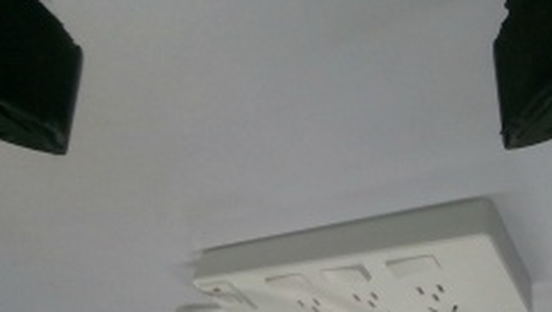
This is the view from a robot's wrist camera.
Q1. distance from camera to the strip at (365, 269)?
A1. about 288 millimeters

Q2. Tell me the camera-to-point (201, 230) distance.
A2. about 355 millimeters

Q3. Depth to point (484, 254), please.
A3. about 248 millimeters

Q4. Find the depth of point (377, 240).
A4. about 278 millimeters

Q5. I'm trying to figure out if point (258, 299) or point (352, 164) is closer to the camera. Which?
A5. point (352, 164)

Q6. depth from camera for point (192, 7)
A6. about 226 millimeters

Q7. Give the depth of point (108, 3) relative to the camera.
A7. about 239 millimeters

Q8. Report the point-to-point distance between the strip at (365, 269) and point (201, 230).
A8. about 124 millimeters

